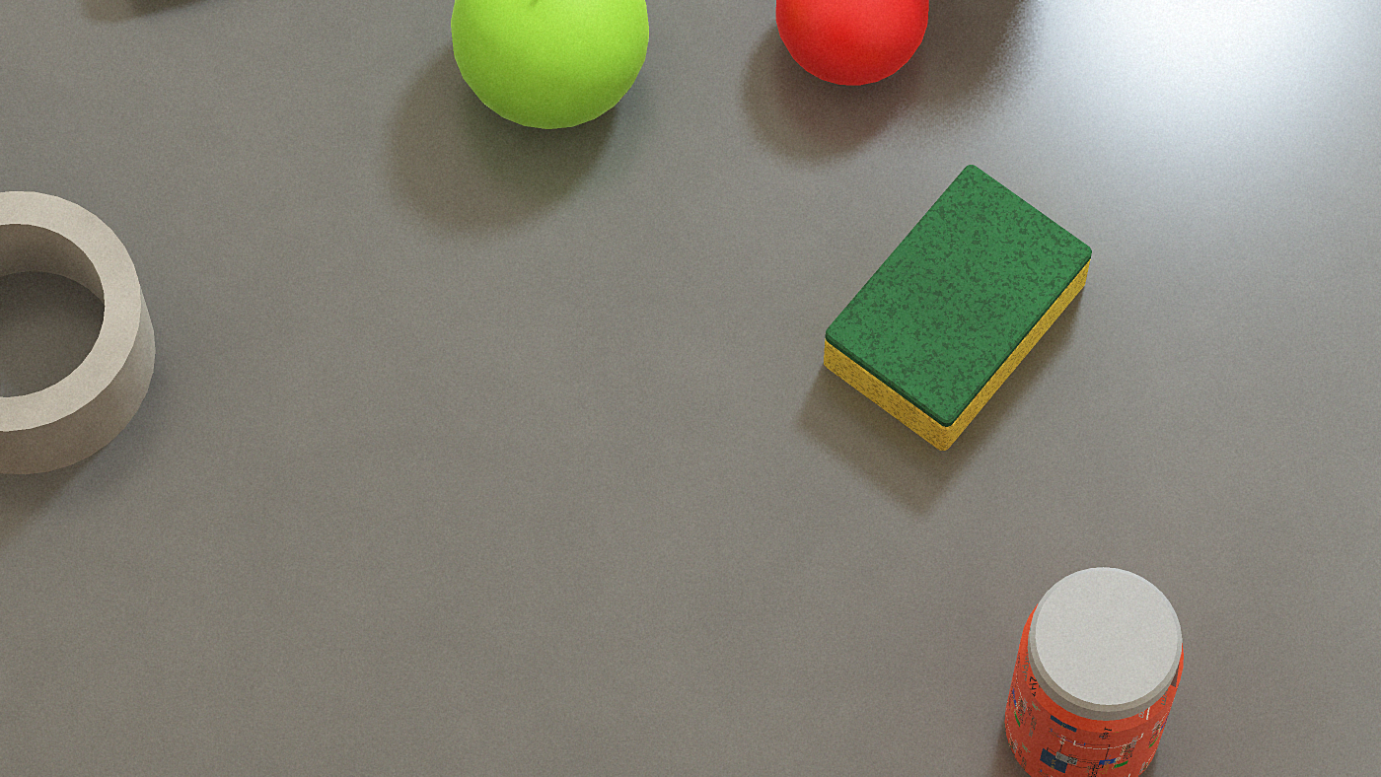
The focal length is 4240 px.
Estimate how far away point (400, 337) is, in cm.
175.0
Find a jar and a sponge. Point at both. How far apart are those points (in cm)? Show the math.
Jar: at (1094, 676), depth ≈ 157.8 cm
Sponge: at (956, 307), depth ≈ 171.8 cm
Difference in the image plane ≈ 14.7 cm
Depth difference = 171.8 - 157.8 = 14.0 cm
Straight-line distance = sqrt(difference in the image plane^2 + depth difference^2) = sqrt(14.7^2 + 14.0^2) = 20.3 cm
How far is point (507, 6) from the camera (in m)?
1.725
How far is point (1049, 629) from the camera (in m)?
1.585
